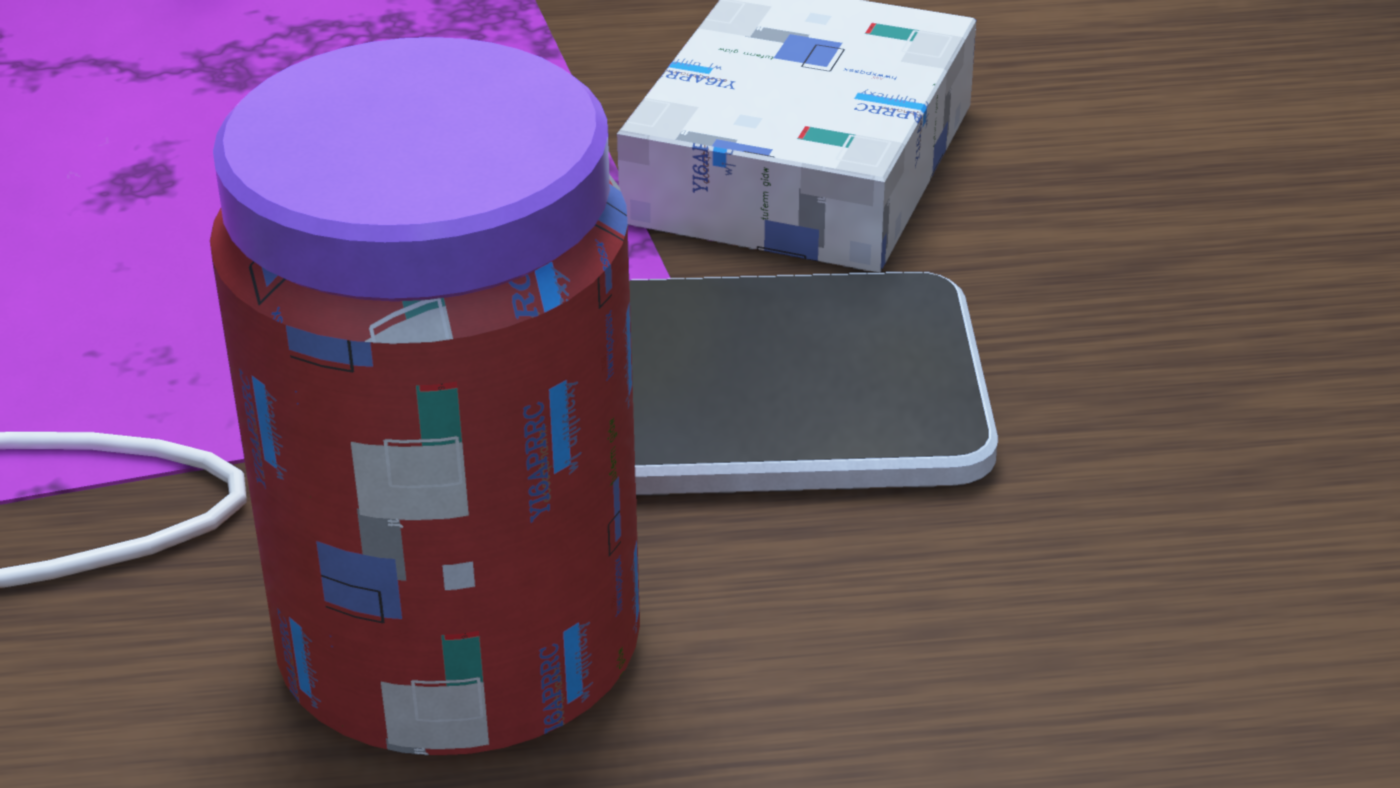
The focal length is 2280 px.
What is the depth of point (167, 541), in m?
0.491
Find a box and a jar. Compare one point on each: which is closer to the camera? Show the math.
Box: pixel (799, 127), depth ≈ 57.9 cm
Jar: pixel (433, 388), depth ≈ 38.4 cm
Depths: 38.4 < 57.9
Answer: jar
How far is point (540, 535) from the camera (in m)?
0.412
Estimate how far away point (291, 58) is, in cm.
66.9
